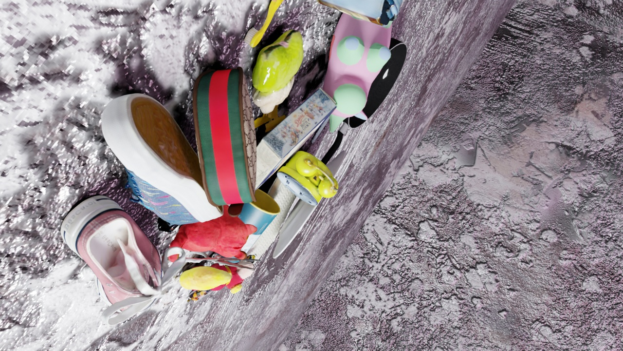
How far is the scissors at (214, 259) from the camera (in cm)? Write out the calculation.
Edges: (163, 255), (254, 262)
Actual size across the view ≈ 14.0 cm
Size in the image = √((254 - 163)² + (262 - 255)²) = 91 px
Focal length ≈ 450 px
Distance = focal length · actual size / size in the image = 450 · 14.0 / 91 = 69.2 cm
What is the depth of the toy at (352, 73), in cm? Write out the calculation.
Edges: (354, 17), (331, 132)
Actual size across the view ≈ 19.3 cm
Size in the image = √((354 - 331)² + (132 - 17)²) = 117 px
Distance = focal length · actual size / size in the image = 450 · 19.3 / 117 = 74.2 cm
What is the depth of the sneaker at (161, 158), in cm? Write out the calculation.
Edges: (126, 94), (187, 223)
Actual size across the view ≈ 15.2 cm
Size in the image = √((187 - 126)² + (223 - 94)²) = 143 px
Distance = focal length · actual size / size in the image = 450 · 15.2 / 143 = 47.8 cm
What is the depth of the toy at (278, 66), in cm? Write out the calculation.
Edges: (294, 30), (261, 112)
Actual size across the view ≈ 11.8 cm
Size in the image = √((294 - 261)² + (112 - 30)²) = 88 px
Distance = focal length · actual size / size in the image = 450 · 11.8 / 88 = 60.3 cm
